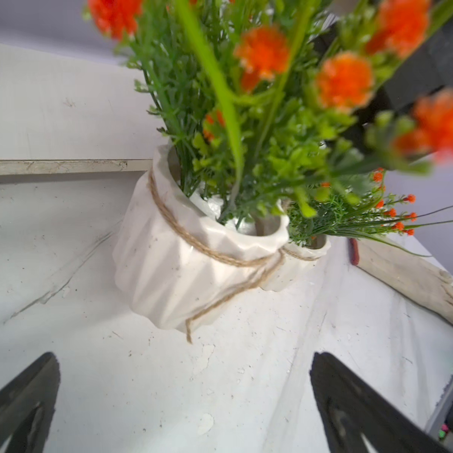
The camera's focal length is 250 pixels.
<question>Is the white pot near (171,280) within a radius of 2 centimetres around the gripper fingertips? (yes/no)</question>
<answer>No</answer>
